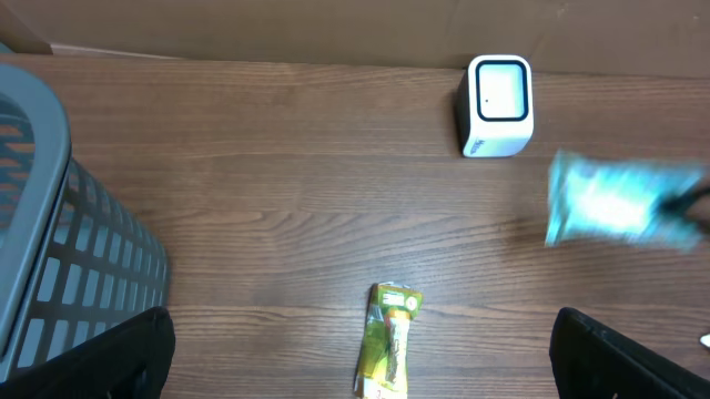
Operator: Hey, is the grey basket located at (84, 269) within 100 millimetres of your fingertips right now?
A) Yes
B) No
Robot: B)
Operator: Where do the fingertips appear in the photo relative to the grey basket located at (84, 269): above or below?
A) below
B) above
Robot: A)
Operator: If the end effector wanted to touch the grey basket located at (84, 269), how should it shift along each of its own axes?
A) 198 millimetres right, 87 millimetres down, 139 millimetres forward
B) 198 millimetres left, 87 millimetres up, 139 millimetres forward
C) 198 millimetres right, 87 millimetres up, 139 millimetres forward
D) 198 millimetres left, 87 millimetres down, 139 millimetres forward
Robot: D)
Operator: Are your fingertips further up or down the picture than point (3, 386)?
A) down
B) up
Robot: B)
